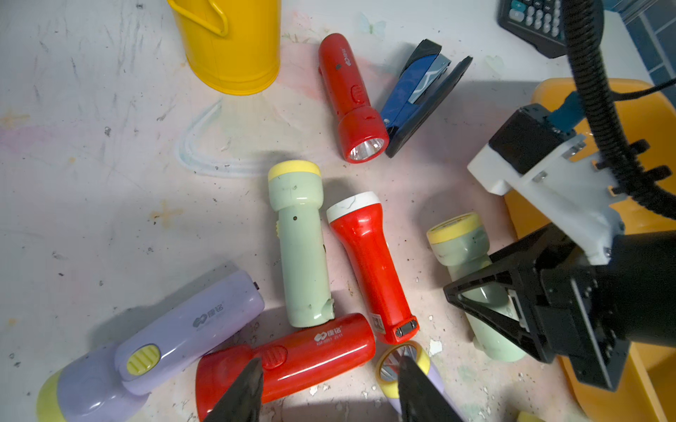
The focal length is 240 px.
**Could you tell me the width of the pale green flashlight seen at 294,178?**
It's about 3 centimeters across.

